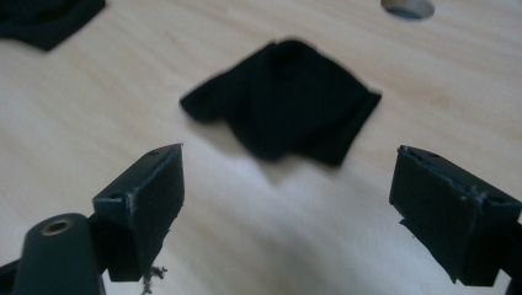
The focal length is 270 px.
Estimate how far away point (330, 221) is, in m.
0.151
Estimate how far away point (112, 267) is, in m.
0.067
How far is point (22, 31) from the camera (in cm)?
23.9
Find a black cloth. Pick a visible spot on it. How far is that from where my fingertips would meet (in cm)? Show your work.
Where the fingertips would meet: at (281, 162), depth ≈ 11.2 cm
Black cloth: at (292, 102), depth ≈ 17.1 cm
Forward = object depth − fingertip depth = 17.1 − 11.2 = 5.9 cm
Right of the fingertips ≈ 1.1 cm
Down from the fingertips ≈ -3.5 cm
Total distance = √(forward² + right² + down²) = √(5.9² + 1.1² + (-3.5)²) = 6.9 cm
